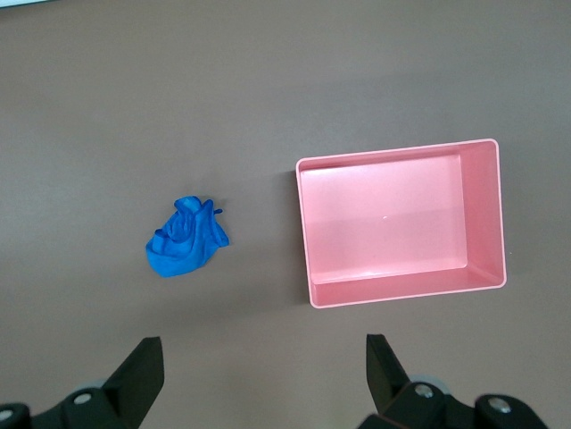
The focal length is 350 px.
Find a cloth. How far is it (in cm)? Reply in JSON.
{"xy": [185, 239], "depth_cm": 62.2}
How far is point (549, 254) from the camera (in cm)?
64.9
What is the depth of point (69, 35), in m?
0.608
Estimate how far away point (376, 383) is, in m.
0.132
